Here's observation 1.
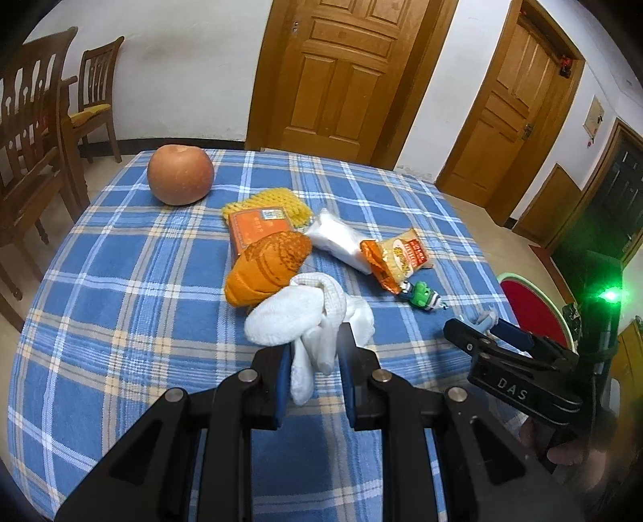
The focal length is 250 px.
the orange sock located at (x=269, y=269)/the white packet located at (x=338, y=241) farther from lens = The white packet
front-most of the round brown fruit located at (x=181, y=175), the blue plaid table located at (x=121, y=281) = The blue plaid table
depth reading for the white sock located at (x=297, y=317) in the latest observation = 9.5 cm
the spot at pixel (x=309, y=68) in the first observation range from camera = 119.3 cm
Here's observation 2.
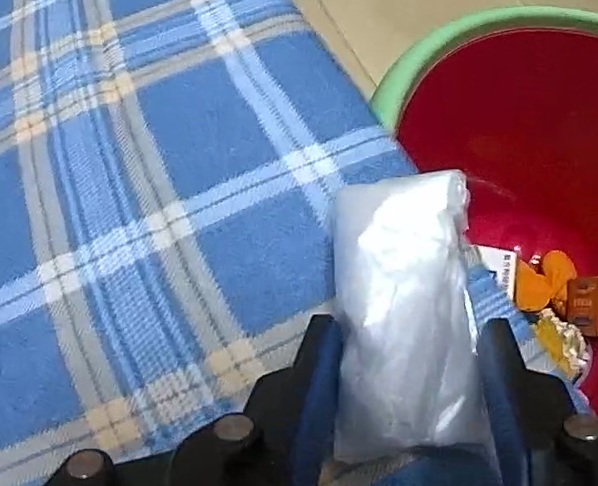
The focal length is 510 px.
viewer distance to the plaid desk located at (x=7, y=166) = 16.5 cm
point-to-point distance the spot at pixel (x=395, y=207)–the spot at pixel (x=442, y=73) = 13.6 cm
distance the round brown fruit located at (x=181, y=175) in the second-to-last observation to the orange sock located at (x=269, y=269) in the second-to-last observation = 15.6 cm
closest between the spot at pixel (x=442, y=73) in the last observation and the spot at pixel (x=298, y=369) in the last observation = The spot at pixel (x=298, y=369) in the last observation
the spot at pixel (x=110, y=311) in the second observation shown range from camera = 13.9 cm
